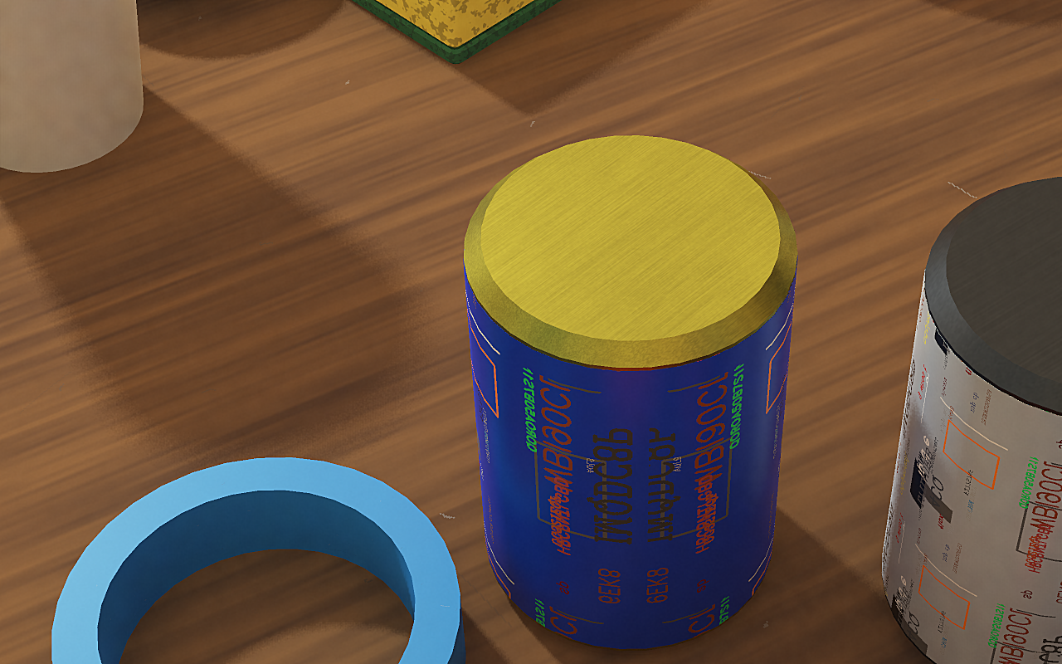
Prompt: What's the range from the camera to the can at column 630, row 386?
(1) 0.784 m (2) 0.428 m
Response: 2

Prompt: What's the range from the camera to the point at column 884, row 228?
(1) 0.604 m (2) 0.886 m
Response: 1

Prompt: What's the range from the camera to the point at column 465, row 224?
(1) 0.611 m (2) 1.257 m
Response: 1

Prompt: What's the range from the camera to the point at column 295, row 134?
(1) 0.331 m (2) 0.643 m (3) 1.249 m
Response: 2

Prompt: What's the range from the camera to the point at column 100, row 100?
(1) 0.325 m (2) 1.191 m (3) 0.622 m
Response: 3

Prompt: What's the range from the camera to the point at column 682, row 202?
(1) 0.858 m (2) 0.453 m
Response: 2

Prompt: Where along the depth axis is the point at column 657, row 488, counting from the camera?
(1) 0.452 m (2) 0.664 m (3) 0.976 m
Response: 1

